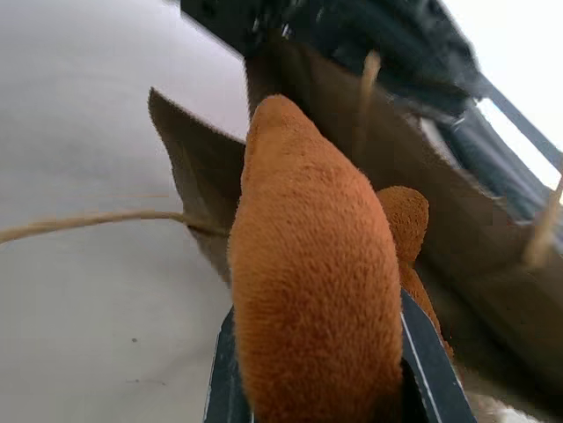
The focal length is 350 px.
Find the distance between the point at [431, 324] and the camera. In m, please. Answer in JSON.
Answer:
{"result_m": 0.063}
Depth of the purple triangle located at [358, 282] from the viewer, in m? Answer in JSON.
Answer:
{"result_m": null}
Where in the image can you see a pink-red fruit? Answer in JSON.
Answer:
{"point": null}
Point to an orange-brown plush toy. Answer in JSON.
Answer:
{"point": [312, 292]}
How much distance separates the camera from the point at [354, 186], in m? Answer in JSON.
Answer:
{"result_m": 0.057}
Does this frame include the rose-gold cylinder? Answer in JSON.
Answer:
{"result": false}
